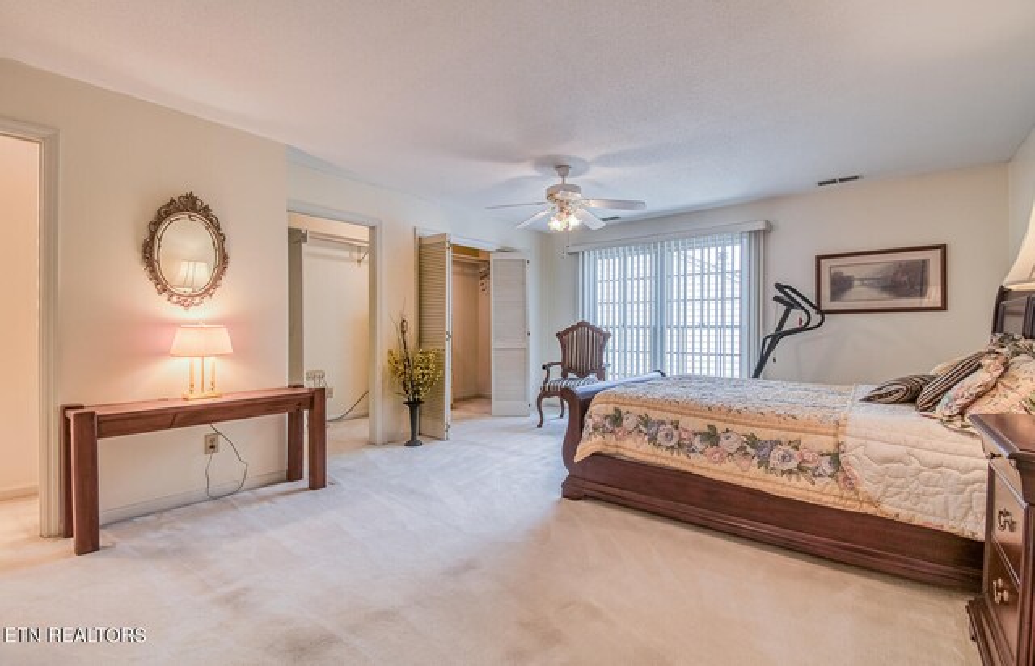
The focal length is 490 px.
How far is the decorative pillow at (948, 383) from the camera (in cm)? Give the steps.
Edge pixels: (918, 410), (980, 351)
Real size ~ 42.7 cm
Size in the image = sqrt((980 - 918)**2 + (410 - 351)**2) = 86 px
Depth = focal length * real size / size in the image = 490 * 42.7 / 86 = 243.3 cm
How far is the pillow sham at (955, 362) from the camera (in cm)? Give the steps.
Edge pixels: (929, 372), (982, 354)
Real size ~ 31.1 cm
Size in the image = sqrt((982 - 929)**2 + (372 - 354)**2) = 56 px
Depth = focal length * real size / size in the image = 490 * 31.1 / 56 = 272.1 cm
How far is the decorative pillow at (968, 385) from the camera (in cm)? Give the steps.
Edge pixels: (939, 419), (1006, 354)
Real size ~ 40.9 cm
Size in the image = sqrt((1006 - 939)**2 + (419 - 354)**2) = 93 px
Depth = focal length * real size / size in the image = 490 * 40.9 / 93 = 215.5 cm
